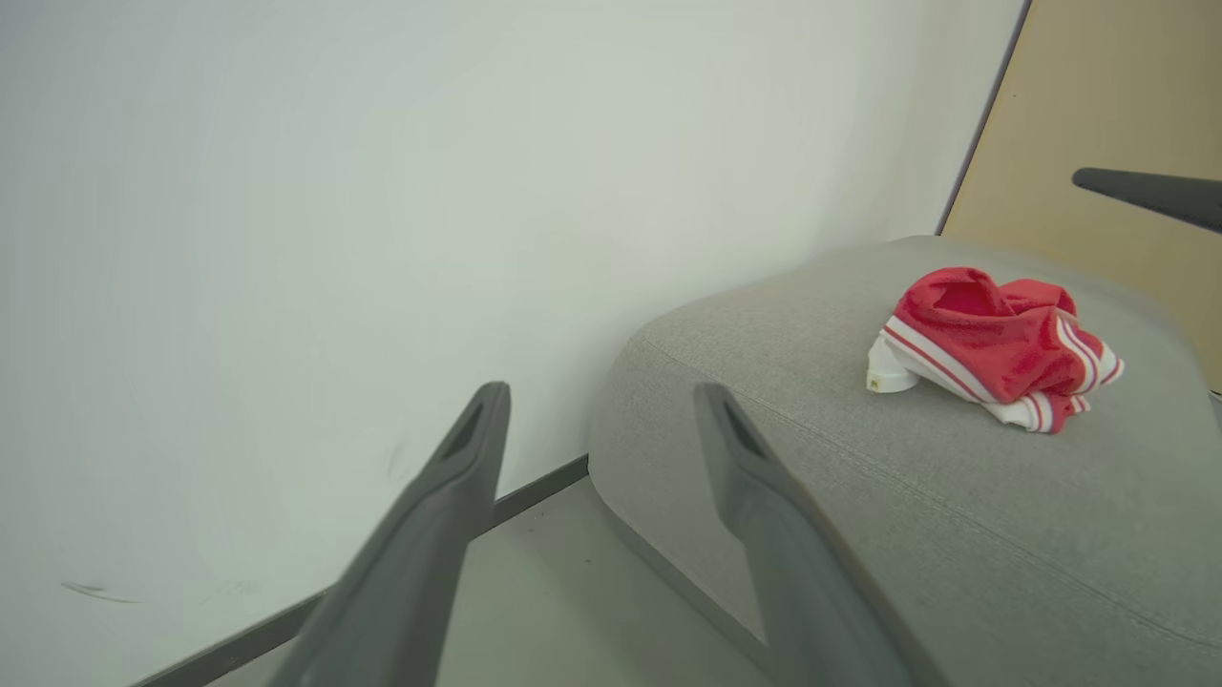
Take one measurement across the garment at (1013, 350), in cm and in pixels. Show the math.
Physical size ≈ 18.7 cm
Opposite edges: (889, 318), (1118, 377)
Size in pixels = √((1118 − 889)² + (377 − 318)²) = 236 px
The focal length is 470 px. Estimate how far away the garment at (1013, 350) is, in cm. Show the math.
Distance = focal length × physical size / size in pixels = 470 × 18.7 / 236 = 37.2 cm
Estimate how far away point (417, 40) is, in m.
0.36
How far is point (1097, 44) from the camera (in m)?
0.98
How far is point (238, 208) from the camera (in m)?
0.33
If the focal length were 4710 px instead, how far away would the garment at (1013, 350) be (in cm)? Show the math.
Distance = focal length × physical size / size in pixels = 4710 × 18.7 / 236 = 373.2 cm
